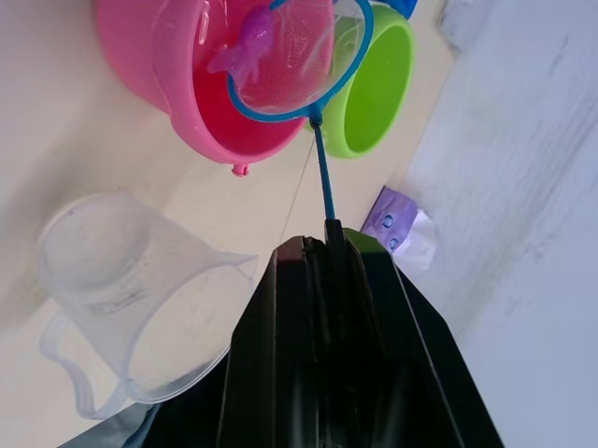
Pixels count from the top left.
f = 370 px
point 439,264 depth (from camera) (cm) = 75
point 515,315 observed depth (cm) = 69
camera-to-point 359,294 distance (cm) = 7
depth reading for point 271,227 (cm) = 43
